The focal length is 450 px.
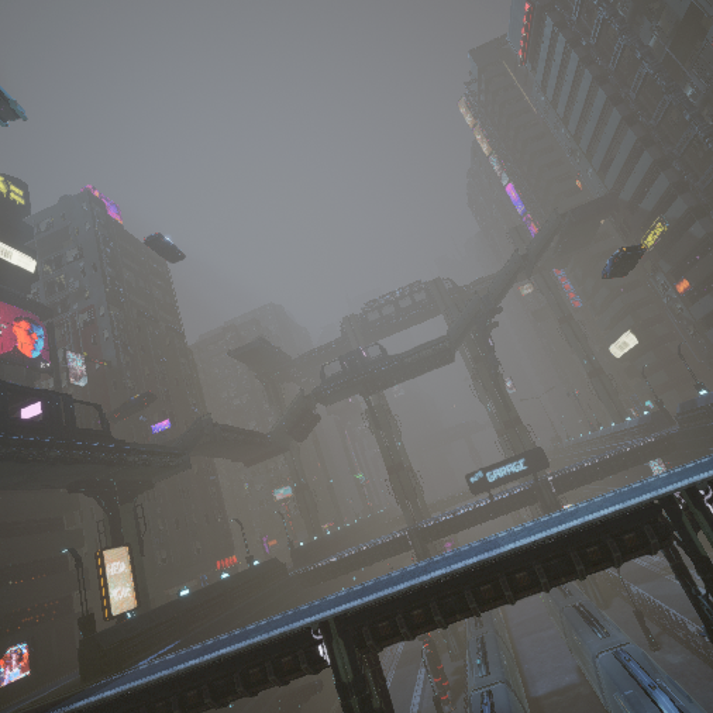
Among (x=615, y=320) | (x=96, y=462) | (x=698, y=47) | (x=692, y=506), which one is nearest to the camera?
(x=692, y=506)

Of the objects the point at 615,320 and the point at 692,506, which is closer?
the point at 692,506

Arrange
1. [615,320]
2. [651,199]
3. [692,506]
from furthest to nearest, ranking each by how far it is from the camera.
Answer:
[615,320], [651,199], [692,506]

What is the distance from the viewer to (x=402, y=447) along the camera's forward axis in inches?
2678

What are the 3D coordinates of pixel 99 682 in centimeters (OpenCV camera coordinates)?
(-1198, 1523, 2186)

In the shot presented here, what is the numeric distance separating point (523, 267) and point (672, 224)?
16664 mm

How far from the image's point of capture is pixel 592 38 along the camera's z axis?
152 ft

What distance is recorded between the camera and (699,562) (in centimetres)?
1538

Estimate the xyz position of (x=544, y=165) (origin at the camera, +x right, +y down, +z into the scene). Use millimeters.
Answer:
(31625, -32037, 73777)

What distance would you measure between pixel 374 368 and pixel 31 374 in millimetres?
33215

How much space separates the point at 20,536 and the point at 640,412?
3402 inches

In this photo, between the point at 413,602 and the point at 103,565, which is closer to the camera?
the point at 413,602

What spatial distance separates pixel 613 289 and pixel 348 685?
67376mm

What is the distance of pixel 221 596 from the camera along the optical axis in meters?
34.4

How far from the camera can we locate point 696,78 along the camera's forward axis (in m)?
38.2

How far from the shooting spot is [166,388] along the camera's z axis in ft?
185

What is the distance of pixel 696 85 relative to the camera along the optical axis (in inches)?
1502

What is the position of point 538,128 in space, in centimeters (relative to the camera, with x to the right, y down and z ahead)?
(3134, -3899, 7523)

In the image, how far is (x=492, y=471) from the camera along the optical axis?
141ft

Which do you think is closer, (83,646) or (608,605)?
(83,646)

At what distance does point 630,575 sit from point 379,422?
104 ft

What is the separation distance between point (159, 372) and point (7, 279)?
18.6 meters

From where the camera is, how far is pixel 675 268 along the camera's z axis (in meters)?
47.5
